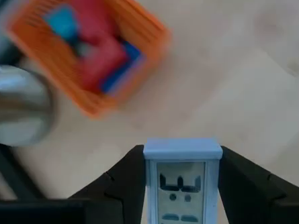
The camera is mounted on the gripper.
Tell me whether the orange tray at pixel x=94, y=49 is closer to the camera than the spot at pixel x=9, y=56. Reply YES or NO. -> YES
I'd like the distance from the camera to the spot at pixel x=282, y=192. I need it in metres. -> 0.06
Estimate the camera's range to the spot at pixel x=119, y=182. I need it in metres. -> 0.07
